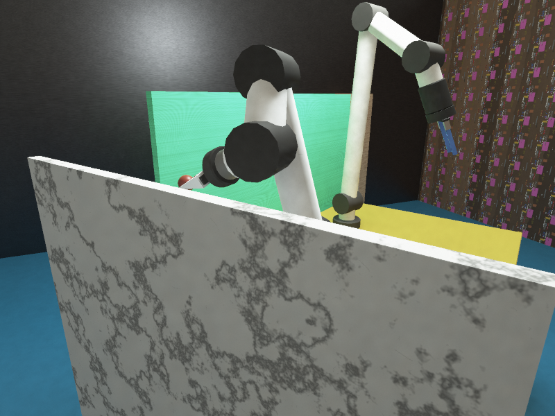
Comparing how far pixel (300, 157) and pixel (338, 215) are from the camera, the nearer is pixel (300, 157).
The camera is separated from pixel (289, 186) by 27.9 inches.
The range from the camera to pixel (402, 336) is 10.5 inches.
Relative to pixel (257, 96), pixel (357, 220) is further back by 27.0 inches.
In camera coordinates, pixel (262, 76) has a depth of 25.5 inches.
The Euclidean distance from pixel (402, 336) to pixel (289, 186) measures 18.5 inches.
